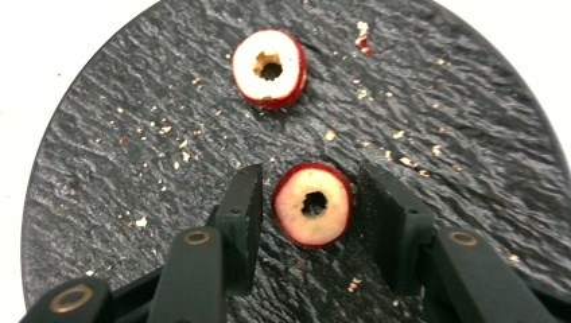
Tell me how far into the scene the cored fruit slice @ (x=313, y=205) sits, measured from the camera. (Unit: cm) Tell me briefly. Roughly 10.7 cm from the viewpoint.
Does the camera see the point at (x=226, y=78) at a greater distance than the point at (x=291, y=176)? yes
What is the depth value of the point at (x=167, y=111), in cm? Tell me briefly. It's about 13.2 cm away.
